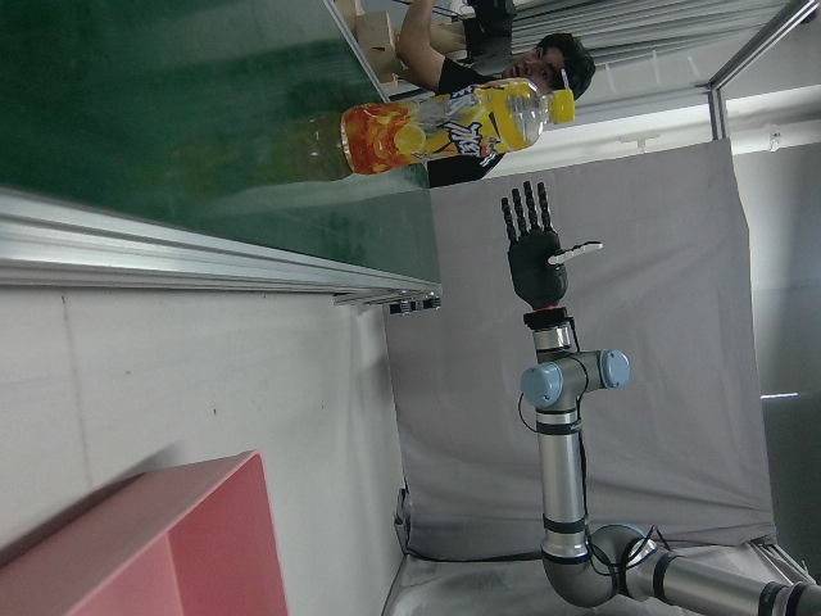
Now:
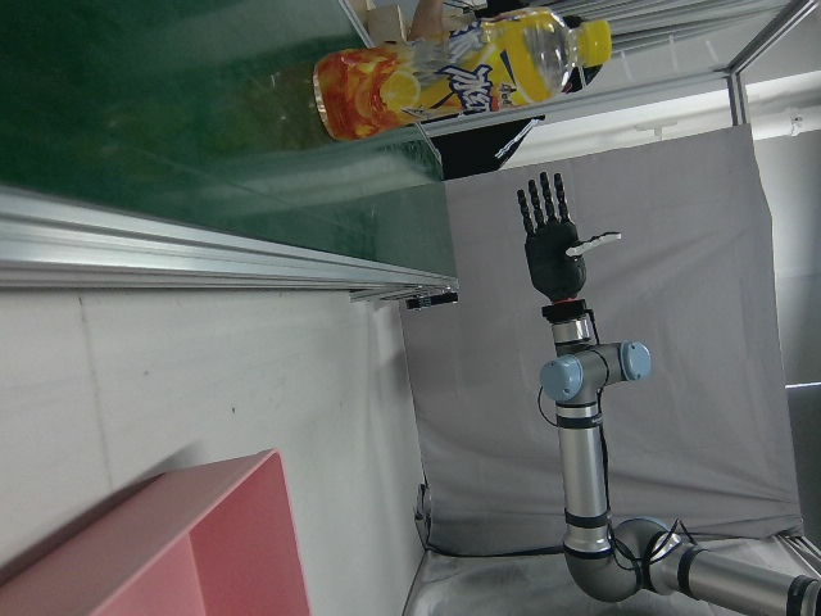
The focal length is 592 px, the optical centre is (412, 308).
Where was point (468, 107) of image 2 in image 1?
moved
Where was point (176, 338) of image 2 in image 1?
[158, 338]
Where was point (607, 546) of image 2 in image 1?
[584, 551]
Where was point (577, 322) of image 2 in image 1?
[558, 330]
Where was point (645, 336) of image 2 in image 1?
[625, 345]
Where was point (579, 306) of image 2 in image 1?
[560, 313]
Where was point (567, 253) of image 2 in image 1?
[549, 261]
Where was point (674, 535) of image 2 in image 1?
[649, 542]
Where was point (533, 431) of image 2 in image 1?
[513, 437]
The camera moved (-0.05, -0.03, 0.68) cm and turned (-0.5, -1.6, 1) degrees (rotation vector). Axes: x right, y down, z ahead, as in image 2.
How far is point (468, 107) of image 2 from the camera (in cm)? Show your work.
Same point in image 1: it moved, so can't triangulate
Estimated depth ≈ 46.4 cm
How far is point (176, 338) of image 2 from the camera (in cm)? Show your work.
Same point in image 1: (158, 338)
Lens distortion: small
With the camera's turn undone = (158, 338) rotated by (0.5, 1.6, -1) degrees = (178, 337)
Shift in x = 178 − 176 = 2 px, too small to triangulate
Estimated depth ≈ 57.7 cm
